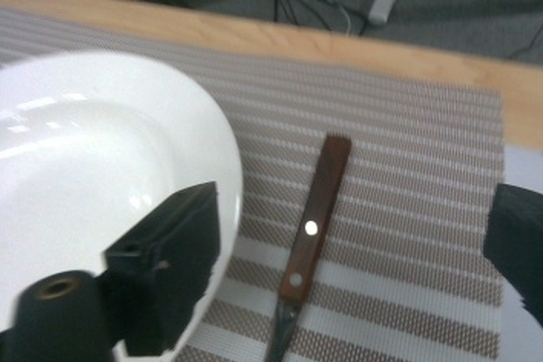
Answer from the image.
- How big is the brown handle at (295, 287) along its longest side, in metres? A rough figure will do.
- 0.10 m.
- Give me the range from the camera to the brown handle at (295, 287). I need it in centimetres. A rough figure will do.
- 16 cm.
